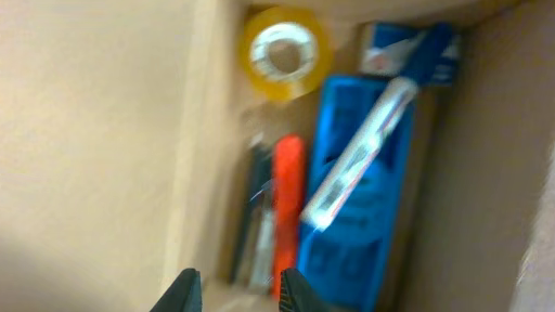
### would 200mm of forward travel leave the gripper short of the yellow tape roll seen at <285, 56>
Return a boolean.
False

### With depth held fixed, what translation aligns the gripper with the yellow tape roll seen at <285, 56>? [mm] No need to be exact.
26mm right and 33mm up, then it's aligned.

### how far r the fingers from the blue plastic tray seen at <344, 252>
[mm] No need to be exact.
Something like 138mm.

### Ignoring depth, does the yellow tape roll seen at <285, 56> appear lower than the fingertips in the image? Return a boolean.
False.

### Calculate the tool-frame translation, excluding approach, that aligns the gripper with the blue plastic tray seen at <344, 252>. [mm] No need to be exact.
The gripper should go 62mm right and 73mm down.

